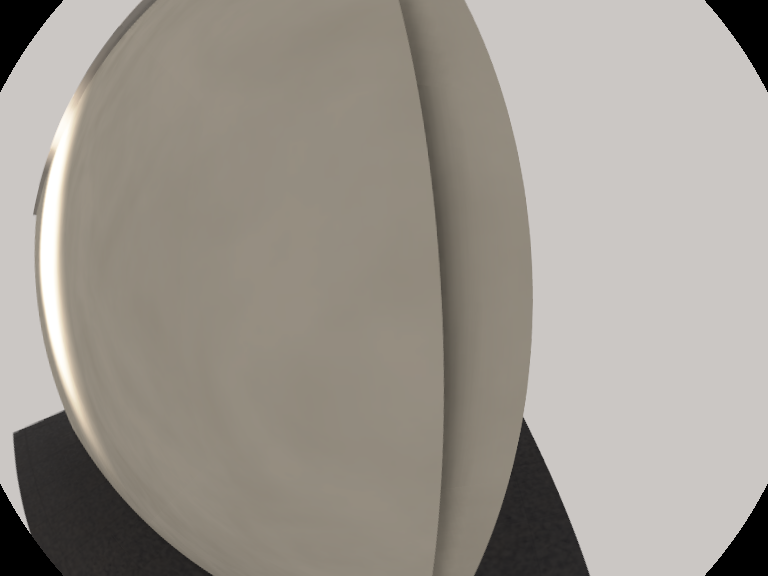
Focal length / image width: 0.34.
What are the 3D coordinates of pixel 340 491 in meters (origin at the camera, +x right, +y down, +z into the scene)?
(-0.052, 0.241, 0.239)

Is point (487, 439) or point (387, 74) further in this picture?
point (487, 439)

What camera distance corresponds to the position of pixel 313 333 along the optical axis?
0.717ft

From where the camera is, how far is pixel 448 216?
0.225 meters

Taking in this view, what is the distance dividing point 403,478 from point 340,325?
0.583 ft

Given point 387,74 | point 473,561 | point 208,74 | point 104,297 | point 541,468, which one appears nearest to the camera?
point 387,74

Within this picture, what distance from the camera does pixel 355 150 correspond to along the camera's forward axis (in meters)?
0.194

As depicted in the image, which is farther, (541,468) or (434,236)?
(541,468)

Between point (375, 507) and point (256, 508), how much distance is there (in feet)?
0.763

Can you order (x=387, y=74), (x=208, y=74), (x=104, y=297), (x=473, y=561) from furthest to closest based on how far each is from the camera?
(x=104, y=297) → (x=473, y=561) → (x=208, y=74) → (x=387, y=74)

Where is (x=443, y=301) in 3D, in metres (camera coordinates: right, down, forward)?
(0.055, 0.012, 0.234)

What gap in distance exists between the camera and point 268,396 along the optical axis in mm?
238

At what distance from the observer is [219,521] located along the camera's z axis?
335mm

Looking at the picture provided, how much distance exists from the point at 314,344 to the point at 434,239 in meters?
0.135

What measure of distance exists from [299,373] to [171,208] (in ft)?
0.869

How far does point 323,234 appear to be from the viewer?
0.678 feet

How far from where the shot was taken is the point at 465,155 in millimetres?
215

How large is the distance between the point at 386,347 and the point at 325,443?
132mm

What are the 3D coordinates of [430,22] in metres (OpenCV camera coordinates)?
(0.057, -0.326, 0.196)

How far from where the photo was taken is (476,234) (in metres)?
0.222

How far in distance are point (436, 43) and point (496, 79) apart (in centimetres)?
8.4

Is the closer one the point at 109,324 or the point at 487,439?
the point at 487,439

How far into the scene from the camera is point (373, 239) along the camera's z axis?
20.0 centimetres
